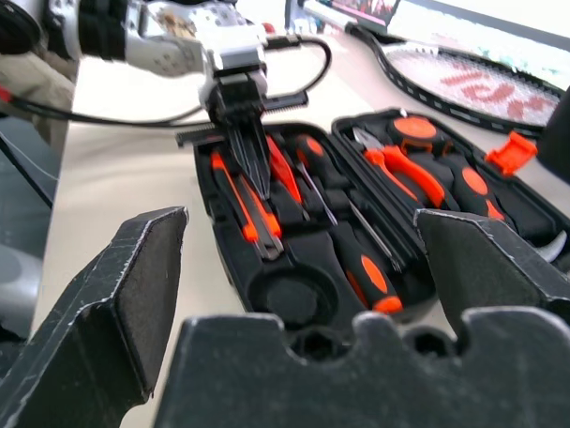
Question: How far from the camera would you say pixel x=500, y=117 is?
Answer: Looks like 49.5 cm.

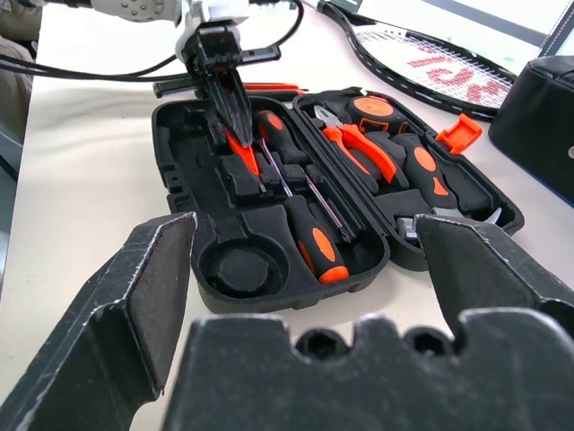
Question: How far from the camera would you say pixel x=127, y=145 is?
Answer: Looks like 33.9 cm.

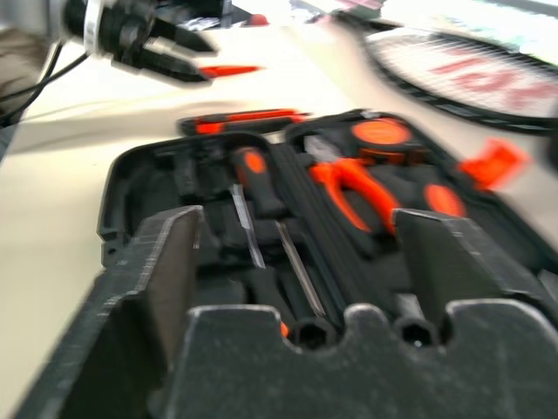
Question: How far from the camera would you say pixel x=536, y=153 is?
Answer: Looks like 37.2 cm.

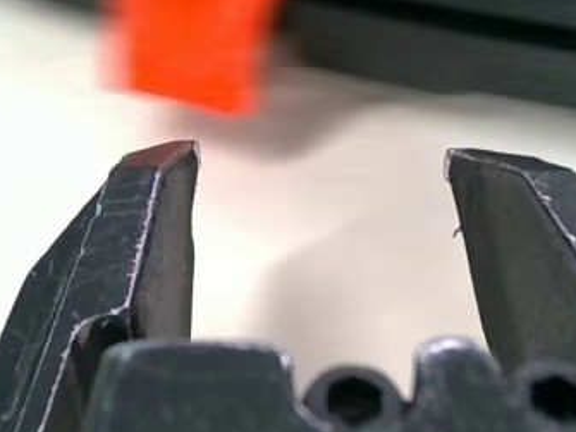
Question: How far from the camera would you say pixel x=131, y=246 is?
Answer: Looks like 7.0 cm.

